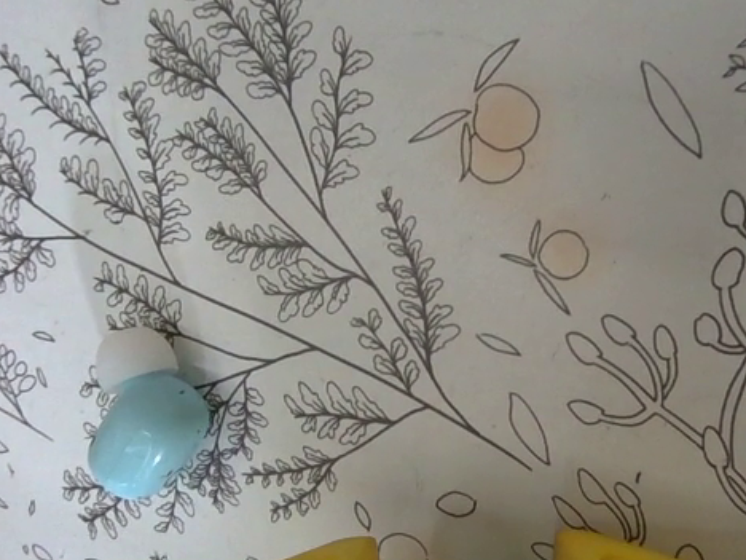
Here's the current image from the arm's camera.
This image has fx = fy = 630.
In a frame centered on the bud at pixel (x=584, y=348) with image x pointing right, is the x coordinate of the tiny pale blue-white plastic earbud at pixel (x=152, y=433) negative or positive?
Negative.

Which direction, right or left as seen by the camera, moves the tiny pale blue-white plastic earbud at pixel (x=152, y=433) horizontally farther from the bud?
Left.

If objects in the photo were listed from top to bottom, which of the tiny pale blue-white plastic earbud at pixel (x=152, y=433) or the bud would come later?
The tiny pale blue-white plastic earbud.

